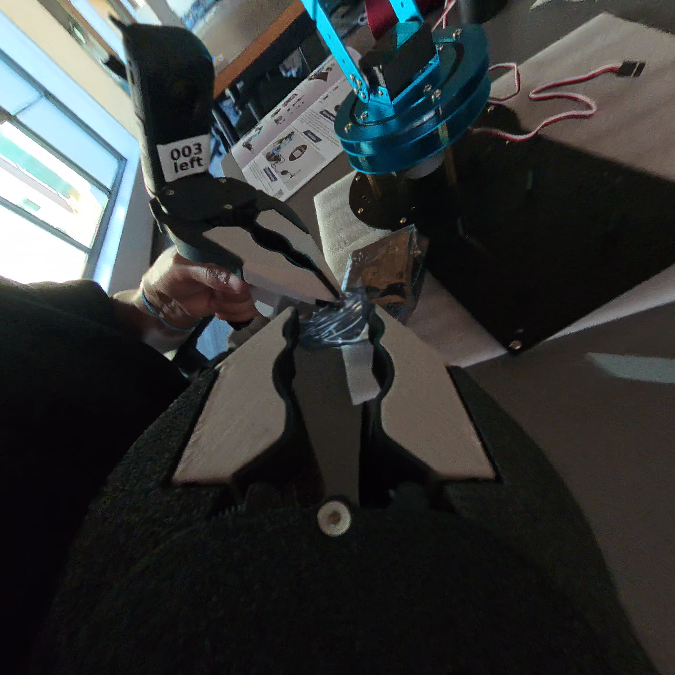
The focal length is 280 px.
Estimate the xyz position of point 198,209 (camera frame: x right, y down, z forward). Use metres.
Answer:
(-0.097, -0.089, 0.198)

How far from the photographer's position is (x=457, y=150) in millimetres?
259

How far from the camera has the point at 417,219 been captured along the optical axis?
0.247 meters

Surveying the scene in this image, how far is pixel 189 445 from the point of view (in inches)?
2.71

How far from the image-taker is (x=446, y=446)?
68 mm

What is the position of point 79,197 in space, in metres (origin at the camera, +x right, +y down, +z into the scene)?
(-2.443, -1.332, 2.686)

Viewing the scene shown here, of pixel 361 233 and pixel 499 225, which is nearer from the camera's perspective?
pixel 499 225

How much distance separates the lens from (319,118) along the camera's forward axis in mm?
462

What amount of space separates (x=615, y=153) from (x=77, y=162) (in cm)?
435.8

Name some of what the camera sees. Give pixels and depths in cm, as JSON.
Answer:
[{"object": "blue ringed assembly", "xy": [413, 120], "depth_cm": 19.3}]

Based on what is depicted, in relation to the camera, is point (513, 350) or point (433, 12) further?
point (433, 12)

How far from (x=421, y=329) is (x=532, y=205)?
116 mm

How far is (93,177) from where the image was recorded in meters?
2.980

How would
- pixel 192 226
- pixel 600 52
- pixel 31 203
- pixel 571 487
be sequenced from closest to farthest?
1. pixel 571 487
2. pixel 192 226
3. pixel 600 52
4. pixel 31 203

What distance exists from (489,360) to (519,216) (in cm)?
10.8

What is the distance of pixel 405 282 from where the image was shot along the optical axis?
175 millimetres

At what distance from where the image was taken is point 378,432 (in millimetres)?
72

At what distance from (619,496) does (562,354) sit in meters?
0.071
